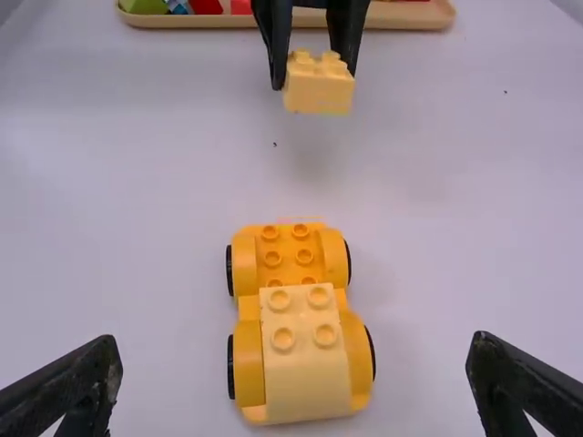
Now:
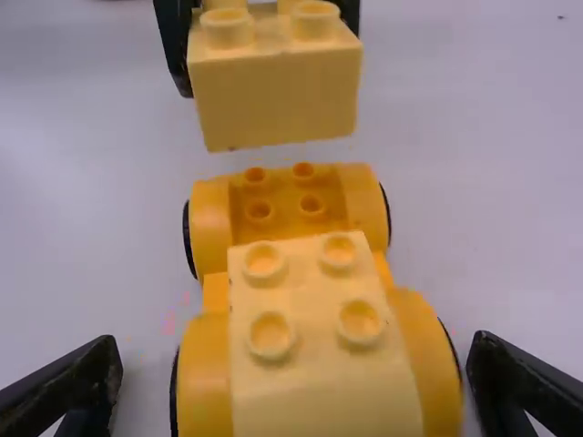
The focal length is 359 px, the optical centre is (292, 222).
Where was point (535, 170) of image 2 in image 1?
[453, 229]
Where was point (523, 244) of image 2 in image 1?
[433, 283]
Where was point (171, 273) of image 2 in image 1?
[210, 286]
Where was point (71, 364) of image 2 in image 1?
on the gripper
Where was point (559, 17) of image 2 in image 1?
[504, 92]
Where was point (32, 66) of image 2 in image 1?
[82, 93]
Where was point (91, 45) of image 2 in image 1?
[128, 76]
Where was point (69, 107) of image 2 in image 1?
[120, 140]
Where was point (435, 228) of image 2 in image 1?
[381, 267]
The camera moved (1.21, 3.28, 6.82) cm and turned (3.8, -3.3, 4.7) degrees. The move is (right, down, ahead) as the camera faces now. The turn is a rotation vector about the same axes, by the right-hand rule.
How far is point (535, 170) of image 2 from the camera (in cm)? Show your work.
Same point in image 1: (453, 229)
Lens distortion: small
Corrected for the turn = (453, 229) rotated by (-3.8, 3.3, -4.7) degrees = (480, 239)
Disparity in y = 239 - 170 = 69 px
Pixels from centre = 239 - 222 = 17 px
Depth = (focal length × move down - pixels from centre × move ahead) / disparity = (359 × 3.28 - 17 × 6.82) / 69 = (1177.52 - 115.94) / 69 = 1061.58 / 69 = 15.4 cm
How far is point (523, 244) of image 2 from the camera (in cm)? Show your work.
Same point in image 1: (433, 283)
Lens distortion: small
Corrected for the turn = (433, 283) rotated by (-3.8, 3.3, -4.7) degrees = (465, 297)
Disparity in x = 465 - 523 = -58 px
Pixels from centre = 465 - 292 = 173 px
Depth = (focal length × move right - pixels from centre × move ahead) / disparity = (359 × 1.21 - 173 × 6.82) / (-58) = (434.39 - 1179.86) / (-58) = -745.47 / (-58) = 12.9 cm
